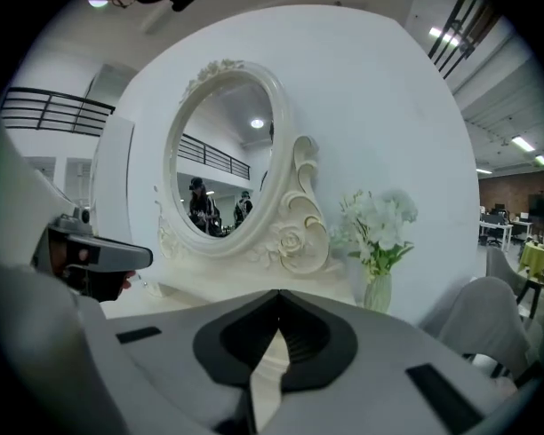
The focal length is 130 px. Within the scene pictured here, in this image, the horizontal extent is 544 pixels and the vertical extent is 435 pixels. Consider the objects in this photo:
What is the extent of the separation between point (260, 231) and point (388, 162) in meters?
0.333

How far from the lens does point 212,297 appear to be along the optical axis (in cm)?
24.1

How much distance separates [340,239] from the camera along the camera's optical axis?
0.197m

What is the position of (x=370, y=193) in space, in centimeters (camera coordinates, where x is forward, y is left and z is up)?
(24.1, -20.5, 5.1)

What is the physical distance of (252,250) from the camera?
0.324 m

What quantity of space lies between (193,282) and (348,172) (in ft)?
1.481

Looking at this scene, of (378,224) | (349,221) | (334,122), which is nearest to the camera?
(378,224)

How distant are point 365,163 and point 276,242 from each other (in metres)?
0.261

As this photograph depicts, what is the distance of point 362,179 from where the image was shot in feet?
0.810

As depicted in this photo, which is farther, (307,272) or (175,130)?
(175,130)

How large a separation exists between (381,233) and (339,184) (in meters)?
0.154

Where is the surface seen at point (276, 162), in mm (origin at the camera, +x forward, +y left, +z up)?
(277, -8, 120)

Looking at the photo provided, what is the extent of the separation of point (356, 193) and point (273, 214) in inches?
7.18

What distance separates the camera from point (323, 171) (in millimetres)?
268

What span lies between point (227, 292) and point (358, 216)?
0.933ft

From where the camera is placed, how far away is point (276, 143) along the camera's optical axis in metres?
0.275

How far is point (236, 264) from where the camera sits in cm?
34.6

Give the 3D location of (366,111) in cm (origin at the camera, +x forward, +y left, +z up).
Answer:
(22.6, -21.7, 25.2)

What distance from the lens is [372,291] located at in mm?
190

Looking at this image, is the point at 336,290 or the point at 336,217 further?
the point at 336,217

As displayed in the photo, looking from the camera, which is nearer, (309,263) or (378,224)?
(378,224)

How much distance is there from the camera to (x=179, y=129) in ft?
1.226

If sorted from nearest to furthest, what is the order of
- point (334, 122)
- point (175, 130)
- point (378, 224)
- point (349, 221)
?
point (378, 224)
point (349, 221)
point (334, 122)
point (175, 130)
